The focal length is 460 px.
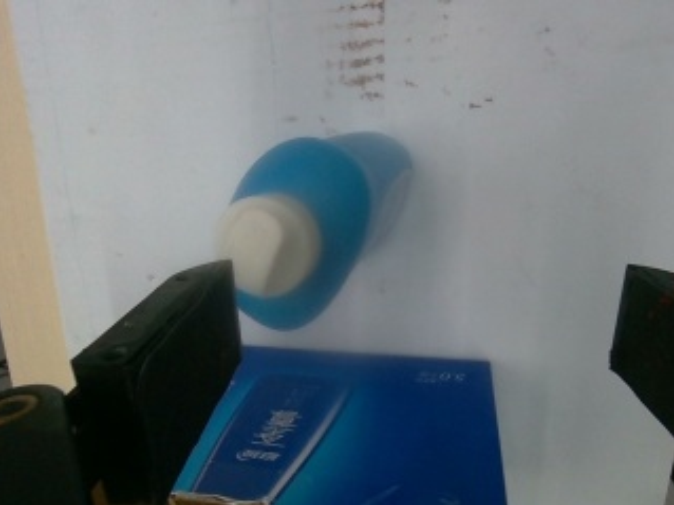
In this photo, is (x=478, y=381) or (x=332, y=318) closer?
(x=478, y=381)

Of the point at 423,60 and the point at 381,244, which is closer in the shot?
the point at 423,60

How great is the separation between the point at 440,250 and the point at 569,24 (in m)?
0.167

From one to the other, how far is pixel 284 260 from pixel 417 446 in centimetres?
16.0

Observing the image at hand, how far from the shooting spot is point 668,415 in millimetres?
77

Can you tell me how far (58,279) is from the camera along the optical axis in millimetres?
418

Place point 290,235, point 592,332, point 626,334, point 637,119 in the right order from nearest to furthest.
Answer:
point 626,334 → point 290,235 → point 637,119 → point 592,332

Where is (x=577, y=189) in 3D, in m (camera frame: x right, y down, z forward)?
(0.162, -0.043, 0.294)

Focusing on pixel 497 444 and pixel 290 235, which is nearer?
pixel 290 235

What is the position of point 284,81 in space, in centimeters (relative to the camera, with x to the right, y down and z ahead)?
(-3.6, -12.0, 32.5)

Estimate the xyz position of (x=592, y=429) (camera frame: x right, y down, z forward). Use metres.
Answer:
(0.192, 0.134, 0.326)

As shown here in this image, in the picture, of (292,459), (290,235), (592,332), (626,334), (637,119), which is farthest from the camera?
(592,332)

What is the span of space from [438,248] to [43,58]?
33.1 cm

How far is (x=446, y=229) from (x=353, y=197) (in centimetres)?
16.7

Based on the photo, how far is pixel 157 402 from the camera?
0.070 m

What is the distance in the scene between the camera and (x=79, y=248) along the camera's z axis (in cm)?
40.4

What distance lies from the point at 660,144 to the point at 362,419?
25.8 cm

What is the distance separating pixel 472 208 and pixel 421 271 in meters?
0.058

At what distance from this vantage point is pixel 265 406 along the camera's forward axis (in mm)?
294

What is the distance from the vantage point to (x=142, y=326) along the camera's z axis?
0.074 meters

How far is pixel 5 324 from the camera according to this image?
477mm

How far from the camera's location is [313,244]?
0.151 metres

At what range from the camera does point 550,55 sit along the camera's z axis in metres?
0.282
